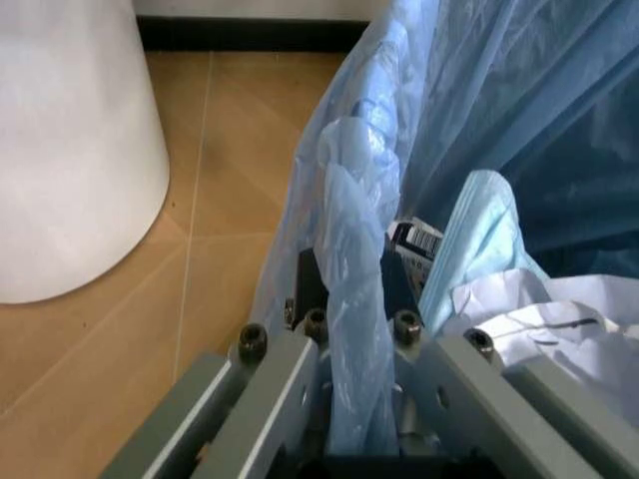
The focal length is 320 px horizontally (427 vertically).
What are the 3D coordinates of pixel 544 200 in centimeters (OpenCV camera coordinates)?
(14.6, -2.1, 20.4)

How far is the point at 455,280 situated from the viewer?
0.161 m

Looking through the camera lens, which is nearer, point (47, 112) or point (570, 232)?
point (570, 232)

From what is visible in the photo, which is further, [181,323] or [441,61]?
[181,323]

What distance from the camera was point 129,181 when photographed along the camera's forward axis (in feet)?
1.486

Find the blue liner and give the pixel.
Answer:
[349, 328]

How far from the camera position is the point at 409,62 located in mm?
144

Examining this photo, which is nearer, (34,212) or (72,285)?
(34,212)

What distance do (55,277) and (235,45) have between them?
55.3 cm

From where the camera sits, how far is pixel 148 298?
476 millimetres

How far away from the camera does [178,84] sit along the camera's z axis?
715 mm

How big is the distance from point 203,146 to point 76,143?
11.00 inches

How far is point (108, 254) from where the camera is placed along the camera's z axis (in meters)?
0.470

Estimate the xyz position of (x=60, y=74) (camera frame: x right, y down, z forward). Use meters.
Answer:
(-0.260, -0.129, 0.324)

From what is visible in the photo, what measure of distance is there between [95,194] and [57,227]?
5.1cm

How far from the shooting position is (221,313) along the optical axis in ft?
1.567

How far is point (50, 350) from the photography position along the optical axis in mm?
429

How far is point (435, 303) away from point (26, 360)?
0.522m
